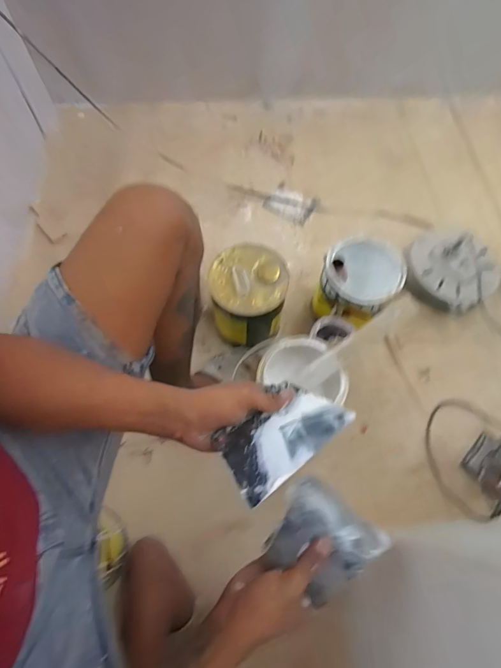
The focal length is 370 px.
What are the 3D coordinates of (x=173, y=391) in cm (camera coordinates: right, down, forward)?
(-8.8, 6.5, 41.7)

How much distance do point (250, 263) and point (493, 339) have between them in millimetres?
638

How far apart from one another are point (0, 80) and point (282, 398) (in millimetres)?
1055

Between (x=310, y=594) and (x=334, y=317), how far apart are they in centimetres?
54.0

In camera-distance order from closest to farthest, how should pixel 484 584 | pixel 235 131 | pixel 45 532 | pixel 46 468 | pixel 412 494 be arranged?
pixel 45 532, pixel 46 468, pixel 412 494, pixel 484 584, pixel 235 131

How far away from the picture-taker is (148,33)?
1218mm

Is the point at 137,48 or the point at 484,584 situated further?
the point at 137,48

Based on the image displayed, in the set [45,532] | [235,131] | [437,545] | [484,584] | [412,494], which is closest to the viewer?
[45,532]

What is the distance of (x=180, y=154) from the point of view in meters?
1.213

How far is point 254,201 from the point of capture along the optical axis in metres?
1.076

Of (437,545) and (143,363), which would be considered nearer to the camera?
(143,363)

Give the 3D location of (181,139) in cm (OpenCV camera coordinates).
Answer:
(-22.4, -63.6, 120.2)

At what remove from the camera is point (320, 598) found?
0.389 m

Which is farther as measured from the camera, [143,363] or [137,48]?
[137,48]

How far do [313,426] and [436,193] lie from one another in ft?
3.240

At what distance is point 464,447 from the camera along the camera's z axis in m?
0.813

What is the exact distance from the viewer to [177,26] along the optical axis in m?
1.122

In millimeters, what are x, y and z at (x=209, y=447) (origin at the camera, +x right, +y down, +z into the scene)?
(-48, 132, 425)

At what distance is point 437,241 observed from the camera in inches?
36.89

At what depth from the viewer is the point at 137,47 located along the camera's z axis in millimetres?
1279

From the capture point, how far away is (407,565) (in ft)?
3.198

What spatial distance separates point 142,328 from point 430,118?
1.087 metres

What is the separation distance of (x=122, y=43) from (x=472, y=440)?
161.9cm
